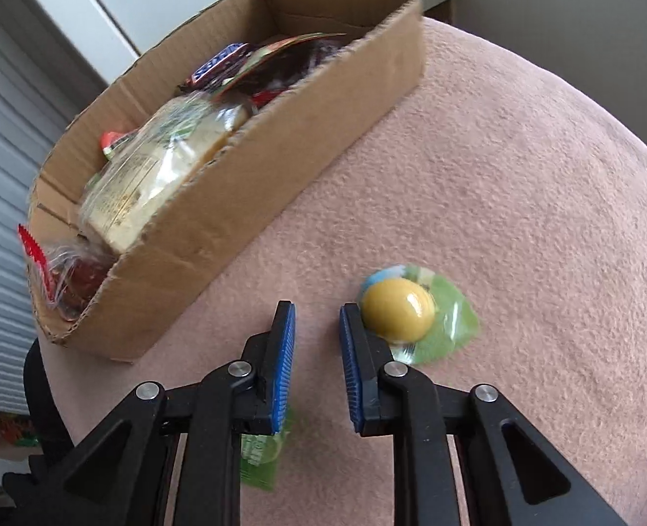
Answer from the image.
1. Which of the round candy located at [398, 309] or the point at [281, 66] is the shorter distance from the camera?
round candy located at [398, 309]
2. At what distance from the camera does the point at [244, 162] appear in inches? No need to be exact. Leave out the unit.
4
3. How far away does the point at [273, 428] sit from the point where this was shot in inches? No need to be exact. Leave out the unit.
3
